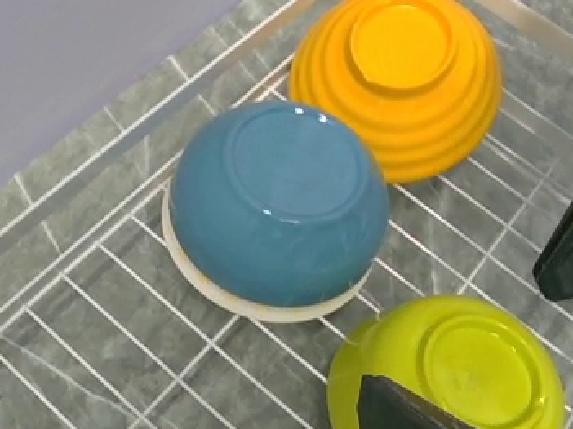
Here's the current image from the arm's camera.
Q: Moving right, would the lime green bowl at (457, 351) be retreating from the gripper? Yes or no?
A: Yes
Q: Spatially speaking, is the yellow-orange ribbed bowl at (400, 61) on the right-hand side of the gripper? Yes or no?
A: Yes
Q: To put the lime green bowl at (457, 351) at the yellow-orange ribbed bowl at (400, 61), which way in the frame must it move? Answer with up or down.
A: Up
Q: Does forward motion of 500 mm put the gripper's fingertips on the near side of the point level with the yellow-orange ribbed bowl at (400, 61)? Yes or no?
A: No
